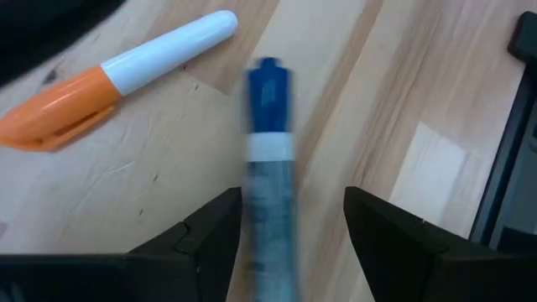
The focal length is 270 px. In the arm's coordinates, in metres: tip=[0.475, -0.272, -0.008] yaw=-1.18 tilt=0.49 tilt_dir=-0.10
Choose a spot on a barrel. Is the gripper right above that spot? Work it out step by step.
Barrel: at (272, 204)
Spot straight below the gripper: (295, 200)
Error right in the picture ≈ -0.013 m
Error up in the picture ≈ 0.001 m
Picture right, in the arm's axes = (cos(yaw), sin(yaw)) = (cos(-1.18), sin(-1.18)) = (0.381, -0.925)
Picture up, in the arm's axes = (-sin(yaw), cos(yaw)) = (0.925, 0.381)
Move = error right · picture right + error up · picture up = -0.013 · (0.381, -0.925) + 0.001 · (0.925, 0.381) = (-0.004, 0.012) m
New position = tip + move = (0.475, -0.272) + (-0.004, 0.012) = (0.471, -0.260) m
Length of the move = √((-0.004)² + 0.012²) = 0.013 m
Lined up (within 0.02 m)? 0.013 < 0.02, so yes
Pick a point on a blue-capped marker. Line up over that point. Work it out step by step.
Blue-capped marker: at (270, 143)
Spot straight below the gripper: (295, 200)
Error right in the picture ≈ -0.014 m
Error up in the picture ≈ 0.022 m
Picture right, in the arm's axes = (cos(yaw), sin(yaw)) = (cos(-1.18), sin(-1.18)) = (0.381, -0.925)
Picture up, in the arm's axes = (-sin(yaw), cos(yaw)) = (0.925, 0.381)
Move = error right · picture right + error up · picture up = -0.014 · (0.381, -0.925) + 0.022 · (0.925, 0.381) = (0.015, 0.021) m
New position = tip + move = (0.475, -0.272) + (0.015, 0.021) = (0.490, -0.251) m
Length of the move = √(0.015² + 0.021²) = 0.026 m
Lined up before the move (within 0.02 m)? 0.026 ≥ 0.02, so no
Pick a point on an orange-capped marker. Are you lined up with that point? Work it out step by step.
Orange-capped marker: at (127, 76)
Spot straight below the gripper: (295, 200)
Error right in the picture ≈ -0.060 m
Error up in the picture ≈ 0.042 m
Picture right, in the arm's axes = (cos(yaw), sin(yaw)) = (cos(-1.18), sin(-1.18)) = (0.381, -0.925)
Picture up, in the arm's axes = (-sin(yaw), cos(yaw)) = (0.925, 0.381)
Move = error right · picture right + error up · picture up = -0.060 · (0.381, -0.925) + 0.042 · (0.925, 0.381) = (0.016, 0.072) m
New position = tip + move = (0.475, -0.272) + (0.016, 0.072) = (0.491, -0.200) m
Length of the move = √(0.016² + 0.072²) = 0.074 m
Lined up (within 0.02 m)? 0.074 ≥ 0.02, so no
